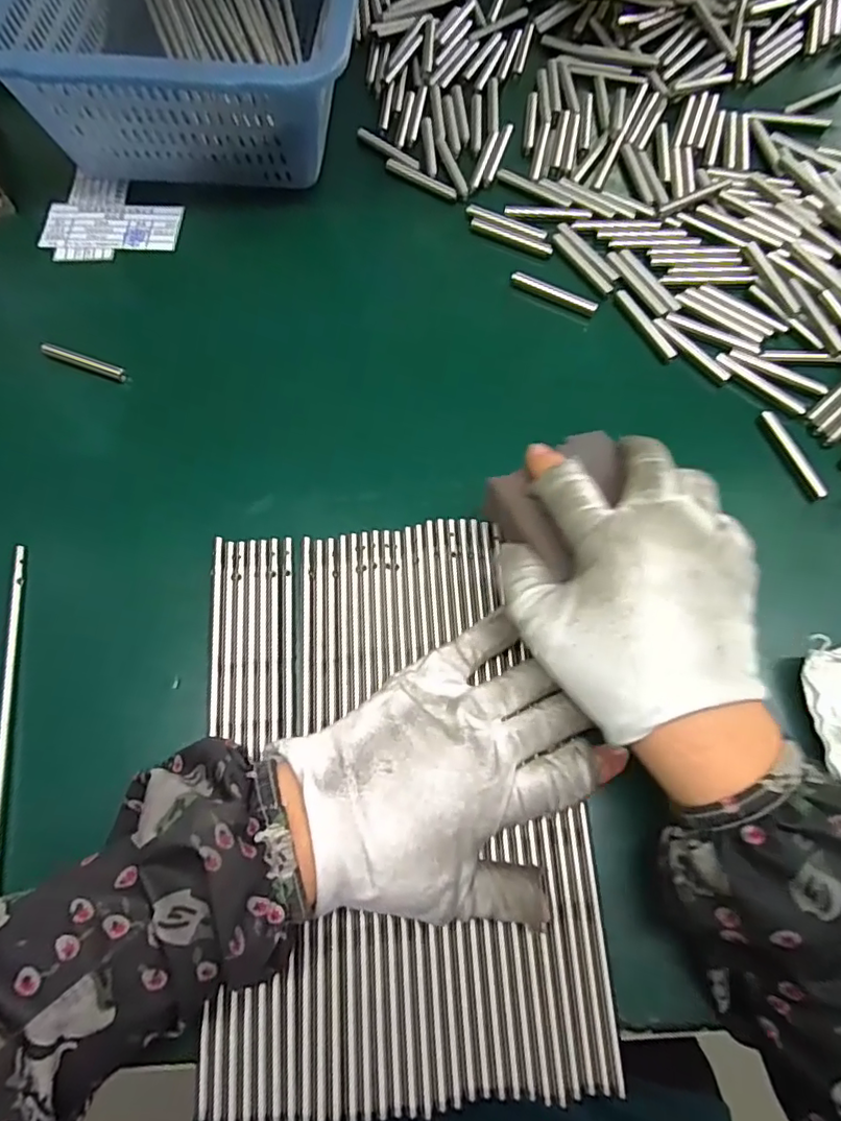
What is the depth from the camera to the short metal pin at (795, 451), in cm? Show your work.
Edge pixels: (763, 411), (822, 500)
Real size across the line of sight ≈ 6.1 cm
Apparent size = √((822 - 763)² + (500 - 411)²) = 107 px
Focal length ≈ 590 px
Depth = focal length × real size / apparent size = 590 × 6.1 / 107 = 33.6 cm
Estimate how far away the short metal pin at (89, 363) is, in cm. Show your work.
Edge pixels: (39, 348), (128, 378)
Real size across the line of sight ≈ 5.8 cm
Apparent size = √((128 - 39)² + (378 - 348)²) = 94 px
Depth = focal length × real size / apparent size = 590 × 5.8 / 94 = 36.4 cm
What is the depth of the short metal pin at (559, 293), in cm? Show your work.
Edge pixels: (510, 277), (596, 312)
Real size across the line of sight ≈ 6.0 cm
Apparent size = √((596 - 510)² + (312 - 277)²) = 93 px
Depth = focal length × real size / apparent size = 590 × 6.0 / 93 = 38.1 cm
